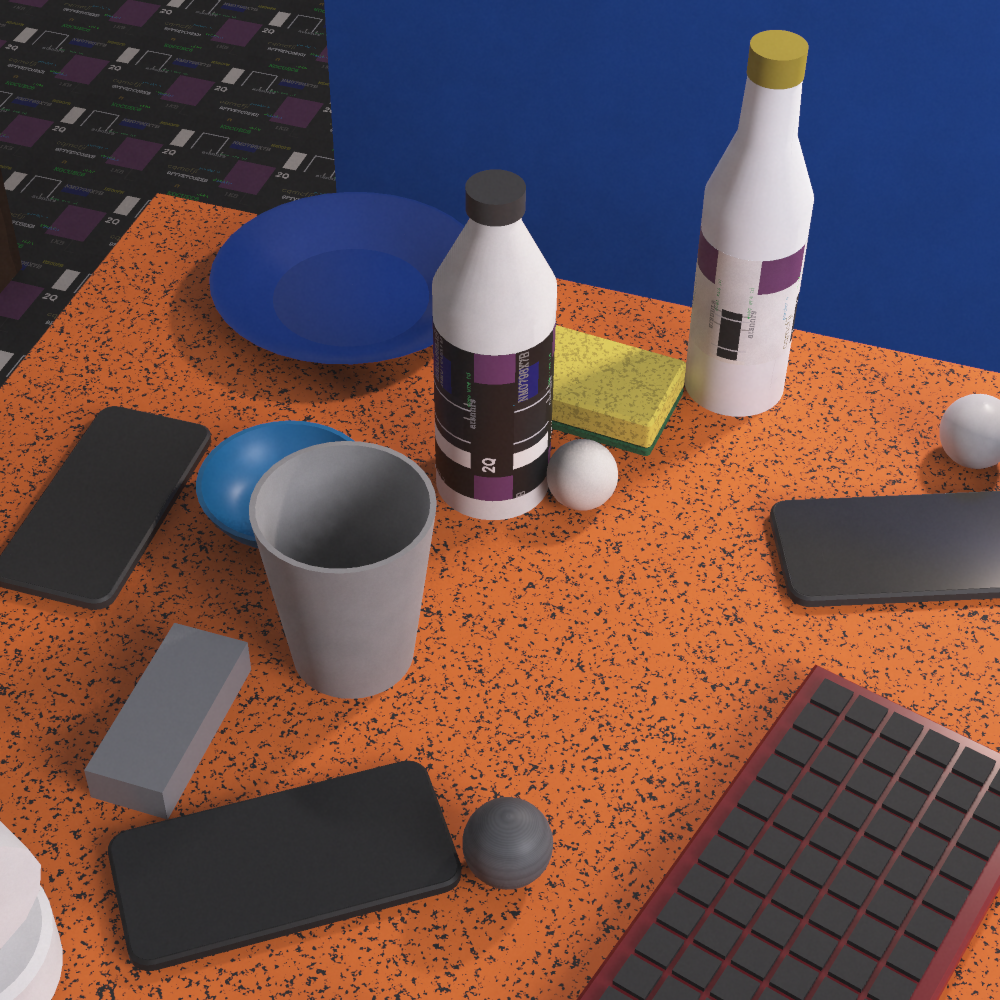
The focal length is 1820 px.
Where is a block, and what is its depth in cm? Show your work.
Position in the image: (168, 721)
Edge pixels: (120, 805), (215, 634)
Apparent size = √((215 − 120)² + (805 − 634)²) = 196 px
Actual size ≈ 10.1 cm
Depth = focal length × actual size ÷ apparent size = 1820 × 10.1 ÷ 196 = 93.8 cm
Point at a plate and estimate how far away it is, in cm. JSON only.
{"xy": [335, 277], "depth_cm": 116.2}
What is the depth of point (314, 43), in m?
2.667
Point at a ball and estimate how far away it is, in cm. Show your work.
Position in the image: (507, 843)
Edge pixels: (507, 797), (507, 889)
Apparent size = 889 − 797 = 92 px
Actual size ≈ 4.1 cm
Depth = focal length × actual size ÷ apparent size = 1820 × 4.1 ÷ 92 = 81.1 cm
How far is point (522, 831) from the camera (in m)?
0.820
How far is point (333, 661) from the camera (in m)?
0.898
